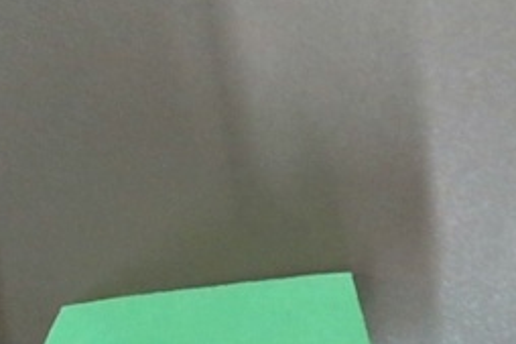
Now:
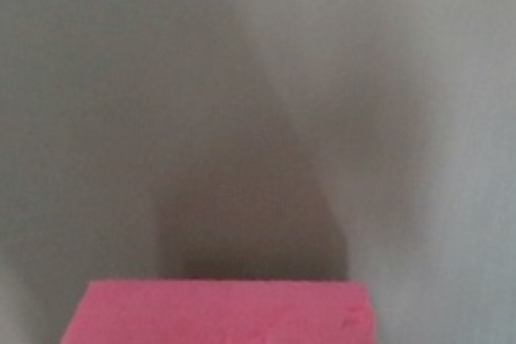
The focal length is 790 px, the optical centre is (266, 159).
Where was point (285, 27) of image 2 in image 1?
out of view
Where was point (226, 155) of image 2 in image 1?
out of view
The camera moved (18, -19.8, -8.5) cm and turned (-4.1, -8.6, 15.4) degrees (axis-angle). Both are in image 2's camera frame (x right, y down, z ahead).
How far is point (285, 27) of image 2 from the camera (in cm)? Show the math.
Match in image 1: out of view, so can't triangulate
Depth by eye ≈ 16.7 cm
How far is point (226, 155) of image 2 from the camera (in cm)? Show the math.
Match in image 1: out of view, so can't triangulate
Depth by eye ≈ 17.5 cm
